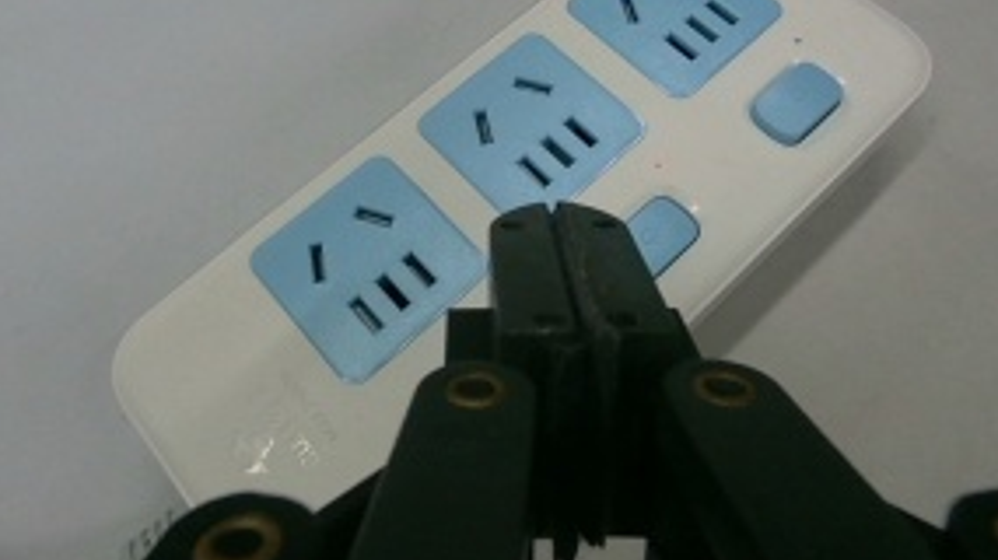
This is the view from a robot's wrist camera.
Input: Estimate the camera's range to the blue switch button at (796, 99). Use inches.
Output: That's 6.0 in.
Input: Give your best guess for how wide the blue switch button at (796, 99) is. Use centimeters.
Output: 1.2 cm or so.
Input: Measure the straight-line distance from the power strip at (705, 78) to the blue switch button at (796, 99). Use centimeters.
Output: It comes to 1.8 cm.
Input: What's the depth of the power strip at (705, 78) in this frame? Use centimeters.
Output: I'd say 15.6 cm.
